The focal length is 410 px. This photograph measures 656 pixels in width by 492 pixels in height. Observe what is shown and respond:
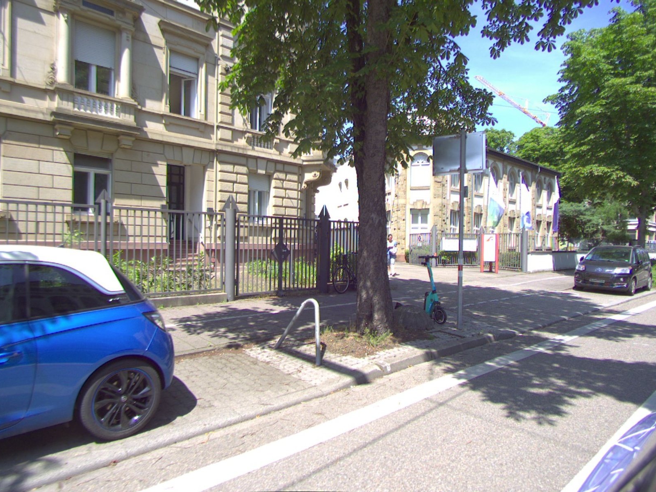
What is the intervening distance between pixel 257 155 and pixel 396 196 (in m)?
12.9

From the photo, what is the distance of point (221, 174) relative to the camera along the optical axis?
15252 mm

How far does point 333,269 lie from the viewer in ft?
37.7

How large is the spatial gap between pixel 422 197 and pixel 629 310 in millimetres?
16531

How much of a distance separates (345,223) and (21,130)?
29449mm

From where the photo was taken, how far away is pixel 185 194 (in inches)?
644

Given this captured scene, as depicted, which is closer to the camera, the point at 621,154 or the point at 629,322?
the point at 629,322

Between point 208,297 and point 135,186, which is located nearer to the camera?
point 208,297

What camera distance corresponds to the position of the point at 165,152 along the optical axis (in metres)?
13.9

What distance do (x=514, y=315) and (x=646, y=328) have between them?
86.4 inches

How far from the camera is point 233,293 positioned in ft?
30.3

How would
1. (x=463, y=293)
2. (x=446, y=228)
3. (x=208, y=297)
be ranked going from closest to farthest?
(x=208, y=297), (x=463, y=293), (x=446, y=228)

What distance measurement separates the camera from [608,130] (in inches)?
830

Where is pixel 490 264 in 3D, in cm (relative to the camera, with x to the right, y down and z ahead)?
(871, 97, 2266)

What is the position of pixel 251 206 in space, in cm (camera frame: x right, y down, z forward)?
(-326, -163, 1704)

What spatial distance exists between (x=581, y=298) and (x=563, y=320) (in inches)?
162

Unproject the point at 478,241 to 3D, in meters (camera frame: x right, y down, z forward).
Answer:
(8.15, -0.26, 22.77)

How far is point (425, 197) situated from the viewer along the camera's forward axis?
26.4m

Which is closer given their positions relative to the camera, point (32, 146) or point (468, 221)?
point (32, 146)

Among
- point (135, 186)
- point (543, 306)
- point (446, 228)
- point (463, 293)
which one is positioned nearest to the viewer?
point (543, 306)

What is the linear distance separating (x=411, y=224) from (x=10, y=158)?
2144 cm

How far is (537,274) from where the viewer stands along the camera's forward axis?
19.0 m

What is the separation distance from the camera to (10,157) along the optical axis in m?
10.9
